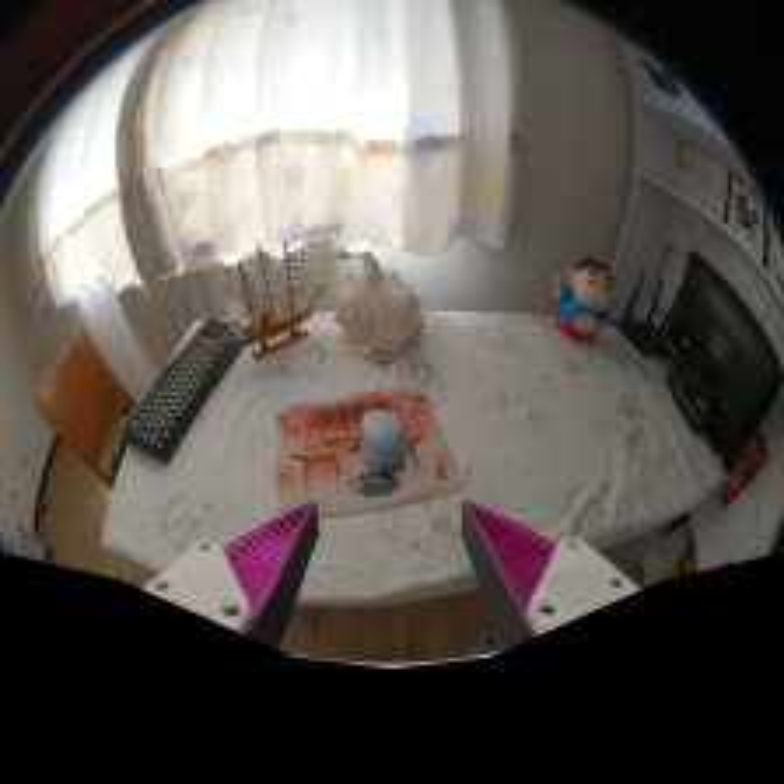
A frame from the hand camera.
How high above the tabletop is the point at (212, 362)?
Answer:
32 millimeters.
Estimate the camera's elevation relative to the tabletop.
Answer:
396 millimeters.
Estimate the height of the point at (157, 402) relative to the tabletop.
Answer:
42 millimeters.
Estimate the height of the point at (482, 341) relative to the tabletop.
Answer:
0 millimeters.
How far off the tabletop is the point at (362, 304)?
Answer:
91 millimeters.
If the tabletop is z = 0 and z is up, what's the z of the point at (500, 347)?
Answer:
0 millimeters.
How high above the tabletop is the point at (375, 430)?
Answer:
53 millimeters.
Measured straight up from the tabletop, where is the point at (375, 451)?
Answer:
32 millimeters.
